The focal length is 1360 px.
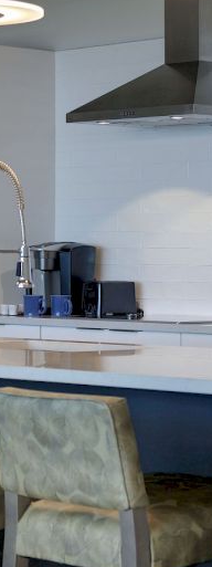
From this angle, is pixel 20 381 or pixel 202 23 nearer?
pixel 20 381

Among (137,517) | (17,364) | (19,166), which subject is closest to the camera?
(137,517)

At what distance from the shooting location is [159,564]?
9.57ft

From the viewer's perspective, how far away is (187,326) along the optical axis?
6.17 meters

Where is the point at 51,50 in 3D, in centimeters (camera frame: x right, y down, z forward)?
(-31, -131, 760)

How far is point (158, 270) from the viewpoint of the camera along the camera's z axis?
7.13 meters

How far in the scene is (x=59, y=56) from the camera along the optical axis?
24.9ft

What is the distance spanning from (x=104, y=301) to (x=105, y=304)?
2cm

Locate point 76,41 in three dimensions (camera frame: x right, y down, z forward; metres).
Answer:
(-0.16, -1.33, 7.47)

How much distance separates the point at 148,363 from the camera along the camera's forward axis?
343cm

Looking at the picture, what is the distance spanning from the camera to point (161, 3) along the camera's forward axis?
7.07 m

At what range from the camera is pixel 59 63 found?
7571mm

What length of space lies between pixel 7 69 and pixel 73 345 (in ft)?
11.4

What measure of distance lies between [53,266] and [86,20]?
4.54 ft

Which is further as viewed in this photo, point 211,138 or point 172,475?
point 211,138

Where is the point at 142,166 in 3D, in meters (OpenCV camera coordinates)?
(0.20, -0.62, 7.20)

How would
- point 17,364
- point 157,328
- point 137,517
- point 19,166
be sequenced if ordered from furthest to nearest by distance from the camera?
point 19,166
point 157,328
point 17,364
point 137,517

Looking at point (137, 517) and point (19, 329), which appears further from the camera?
point (19, 329)

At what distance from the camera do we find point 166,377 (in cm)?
303

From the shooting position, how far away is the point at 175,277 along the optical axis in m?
7.05

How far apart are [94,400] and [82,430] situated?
8 centimetres

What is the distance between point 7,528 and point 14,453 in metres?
0.19

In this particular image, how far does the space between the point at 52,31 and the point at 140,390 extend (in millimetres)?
4414
